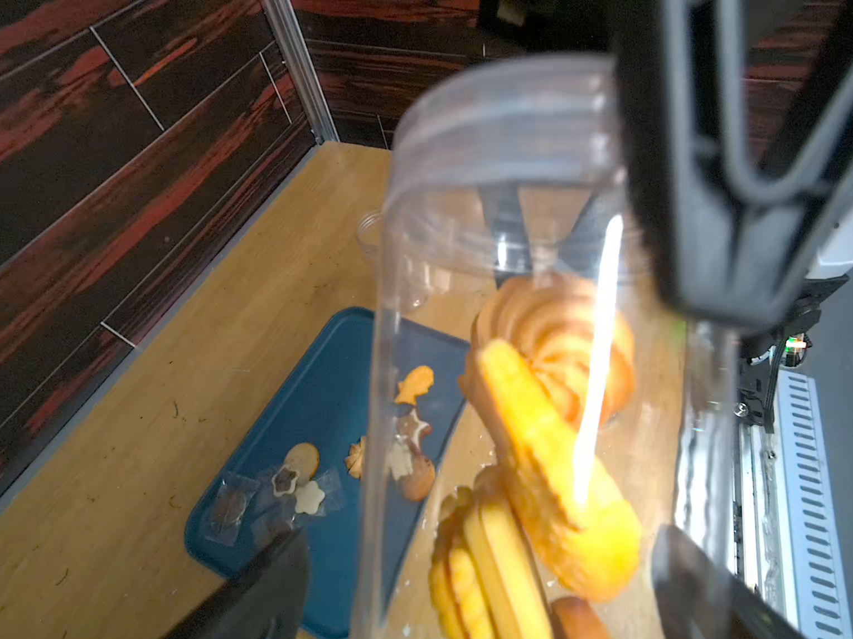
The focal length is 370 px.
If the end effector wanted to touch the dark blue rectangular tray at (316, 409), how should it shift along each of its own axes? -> Left 19.1 centimeters / down 18.6 centimeters / forward 30.1 centimeters.
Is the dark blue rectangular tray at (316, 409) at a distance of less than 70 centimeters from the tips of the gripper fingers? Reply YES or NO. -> YES.
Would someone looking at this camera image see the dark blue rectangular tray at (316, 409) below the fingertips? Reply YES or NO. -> NO.
